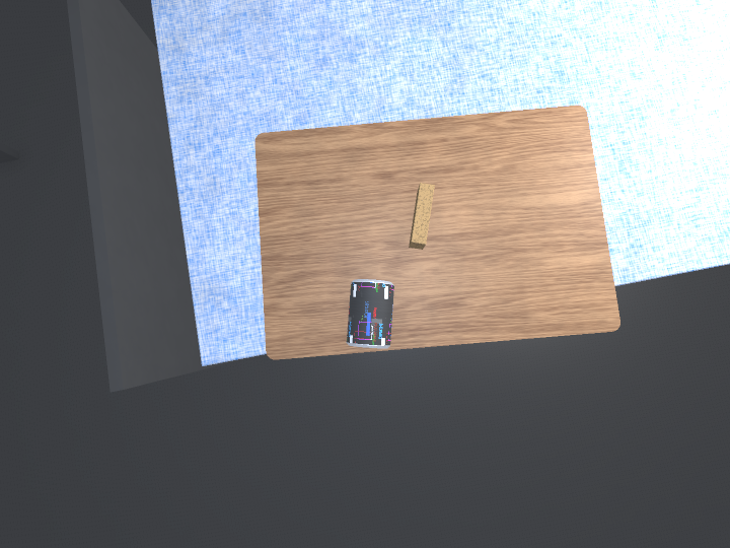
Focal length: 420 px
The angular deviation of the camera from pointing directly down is 7 degrees.
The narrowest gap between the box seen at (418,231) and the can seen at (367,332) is 7.6 cm.
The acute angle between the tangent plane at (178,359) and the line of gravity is 0 degrees.
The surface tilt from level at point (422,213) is 1 degree.
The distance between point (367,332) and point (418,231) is 19.1 cm.
